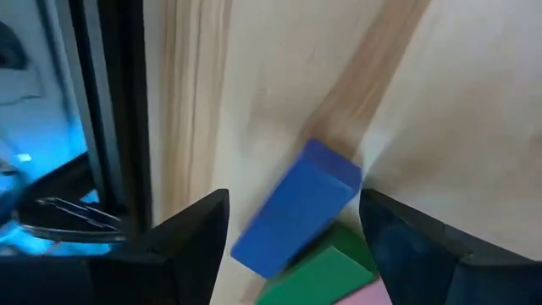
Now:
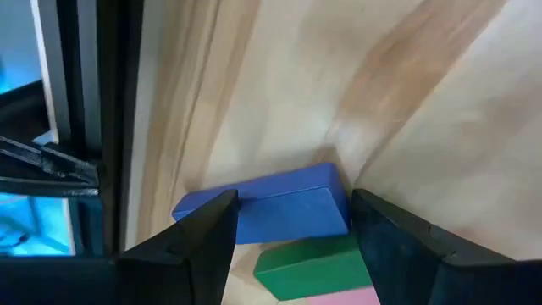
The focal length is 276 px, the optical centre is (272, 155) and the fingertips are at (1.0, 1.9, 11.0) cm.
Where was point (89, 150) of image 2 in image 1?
[117, 205]
